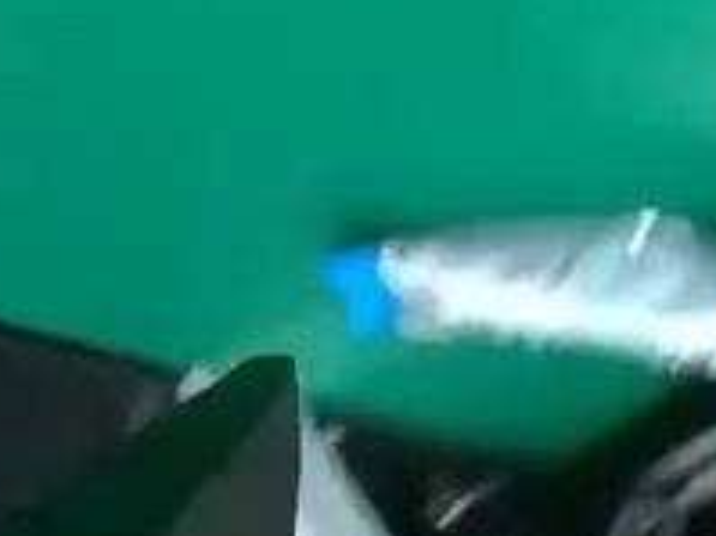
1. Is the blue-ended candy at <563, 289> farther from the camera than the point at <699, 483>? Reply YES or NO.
NO
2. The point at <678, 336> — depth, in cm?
Estimated at 24.3 centimetres.
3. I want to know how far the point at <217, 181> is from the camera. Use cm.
24.6 centimetres or so.
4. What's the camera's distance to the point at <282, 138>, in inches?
It's roughly 9.1 inches from the lens.
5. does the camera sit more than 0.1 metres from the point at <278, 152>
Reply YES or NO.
YES
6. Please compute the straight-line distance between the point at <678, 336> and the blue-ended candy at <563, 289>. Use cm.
Just about 2.8 centimetres.
